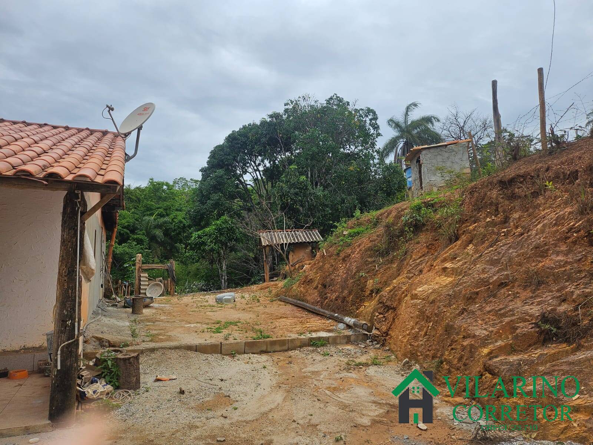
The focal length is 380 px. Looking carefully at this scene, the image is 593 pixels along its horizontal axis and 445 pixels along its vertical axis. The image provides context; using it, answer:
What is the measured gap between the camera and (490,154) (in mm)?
10148

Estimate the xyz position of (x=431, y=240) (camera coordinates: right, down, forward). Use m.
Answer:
(3.12, 0.41, 8.91)

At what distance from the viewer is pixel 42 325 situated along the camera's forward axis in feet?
18.2

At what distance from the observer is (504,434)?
3.89 metres

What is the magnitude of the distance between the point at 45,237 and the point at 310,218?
1583 centimetres

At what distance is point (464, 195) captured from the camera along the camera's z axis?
8.77 meters

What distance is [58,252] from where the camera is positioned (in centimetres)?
573

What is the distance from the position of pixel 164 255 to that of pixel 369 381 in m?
23.9

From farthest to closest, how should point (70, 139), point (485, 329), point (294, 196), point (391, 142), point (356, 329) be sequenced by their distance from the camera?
point (391, 142) → point (294, 196) → point (356, 329) → point (70, 139) → point (485, 329)

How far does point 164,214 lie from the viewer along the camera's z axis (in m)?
27.9

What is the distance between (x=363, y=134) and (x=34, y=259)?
20.0 m

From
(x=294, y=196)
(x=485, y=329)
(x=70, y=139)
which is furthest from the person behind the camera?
(x=294, y=196)

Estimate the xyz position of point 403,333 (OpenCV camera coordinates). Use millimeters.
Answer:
(1916, 1989, 6871)

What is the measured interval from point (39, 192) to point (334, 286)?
7.63m

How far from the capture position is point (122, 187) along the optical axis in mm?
6168

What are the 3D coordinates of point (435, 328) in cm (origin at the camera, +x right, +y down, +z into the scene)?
(220, 167, 609)

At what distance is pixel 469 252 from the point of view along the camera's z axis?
702cm

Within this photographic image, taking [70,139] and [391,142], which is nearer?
[70,139]

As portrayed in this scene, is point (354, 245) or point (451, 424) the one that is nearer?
point (451, 424)

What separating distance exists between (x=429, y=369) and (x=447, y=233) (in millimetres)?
3424

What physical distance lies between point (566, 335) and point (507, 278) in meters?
1.32

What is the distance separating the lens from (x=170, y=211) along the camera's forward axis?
28703 millimetres

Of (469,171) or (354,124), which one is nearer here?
(469,171)
